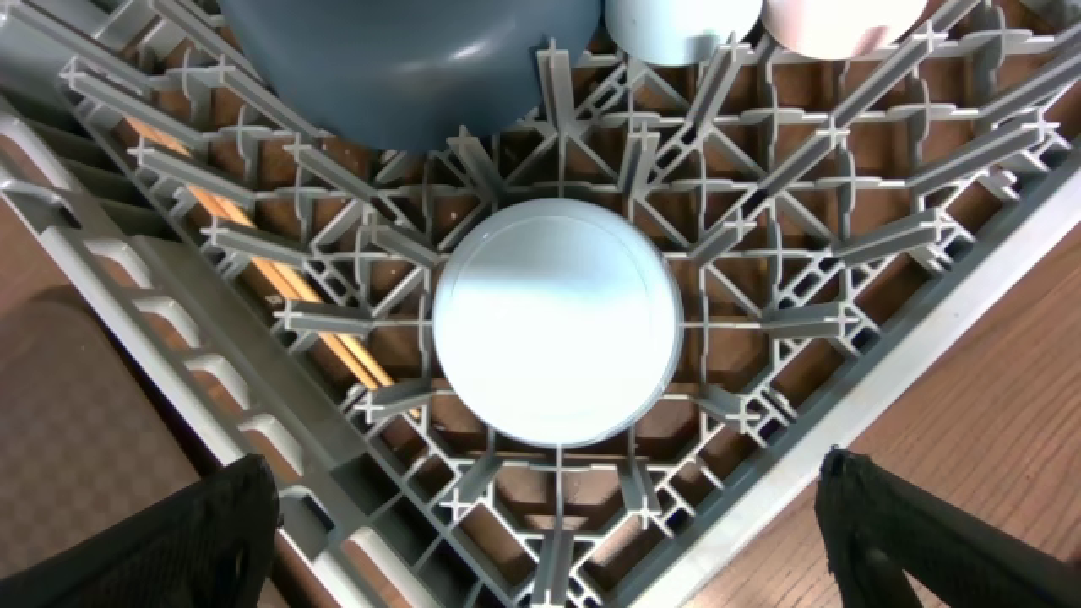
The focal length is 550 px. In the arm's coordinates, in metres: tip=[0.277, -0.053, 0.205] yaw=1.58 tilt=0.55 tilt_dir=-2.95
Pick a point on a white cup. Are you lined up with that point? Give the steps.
White cup: pixel (828, 27)
Going straight down, the gripper lands at: (571, 423)
Error right in the picture ≈ 0.116 m
Error up in the picture ≈ 0.177 m
Picture right, in the arm's axes = (cos(yaw), sin(yaw)) = (cos(1.58), sin(1.58)) = (-0.009, 1.000)
Picture up, in the arm's axes = (-sin(yaw), cos(yaw)) = (-1.000, -0.009)
Move = error right · picture right + error up · picture up = 0.116 · (-0.009, 1.000) + 0.177 · (-1.000, -0.009) = (-0.178, 0.114) m
Goal = tip + move = (0.277, -0.053) + (-0.178, 0.114) = (0.099, 0.061) m
Length of the move = √((-0.178)² + 0.114²) = 0.211 m
Lined up (within 0.02 m)? 0.211 ≥ 0.02, so no
